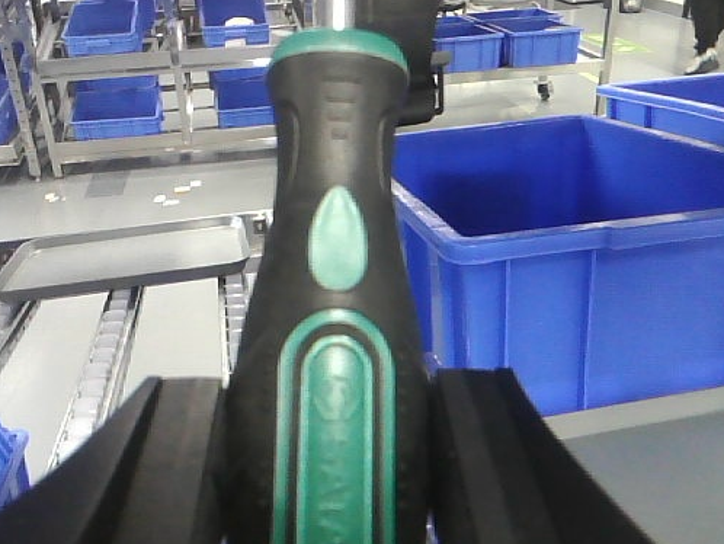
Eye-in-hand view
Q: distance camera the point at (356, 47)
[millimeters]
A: 119 millimeters
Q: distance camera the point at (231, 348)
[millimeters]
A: 645 millimeters
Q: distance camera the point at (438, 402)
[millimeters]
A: 106 millimeters
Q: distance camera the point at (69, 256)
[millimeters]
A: 1057 millimeters
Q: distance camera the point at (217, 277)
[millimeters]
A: 974 millimeters
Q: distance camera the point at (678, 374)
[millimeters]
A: 599 millimeters
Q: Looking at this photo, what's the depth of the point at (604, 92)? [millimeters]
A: 1188 millimeters
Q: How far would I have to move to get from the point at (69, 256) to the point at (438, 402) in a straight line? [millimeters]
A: 1052 millimeters
